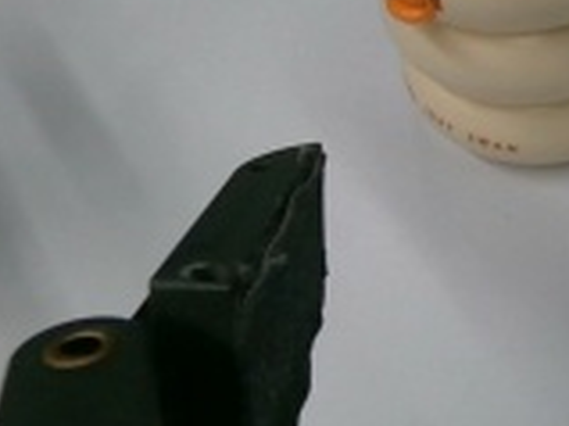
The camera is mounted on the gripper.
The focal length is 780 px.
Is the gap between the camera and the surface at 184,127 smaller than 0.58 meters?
Yes.
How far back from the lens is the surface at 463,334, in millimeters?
239 millimeters.
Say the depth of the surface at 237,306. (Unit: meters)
0.072 meters.
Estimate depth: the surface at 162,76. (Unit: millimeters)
350 millimeters.
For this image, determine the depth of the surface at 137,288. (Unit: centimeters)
29.6 centimeters.
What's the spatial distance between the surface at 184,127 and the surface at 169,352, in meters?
0.261 meters.
